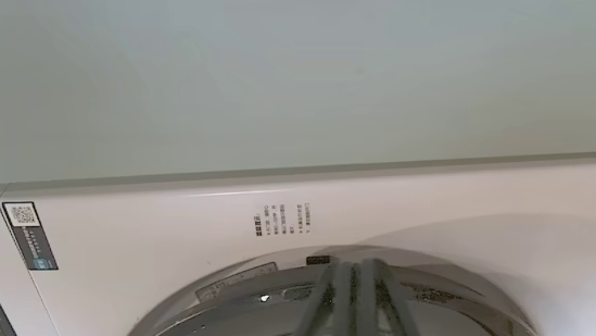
Input: Give the depth of the point at <406, 98> relative to the camera. Answer in cm. Tell me briefly.
Output: Approximately 37.2 centimetres.
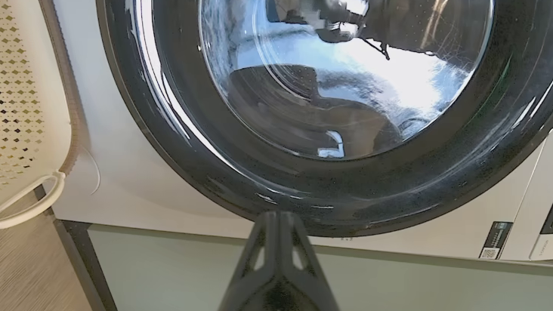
Input: Give the depth of the point at <486, 244> relative to the camera. Answer in cm. Tell me briefly.
Output: Approximately 47.2 centimetres.
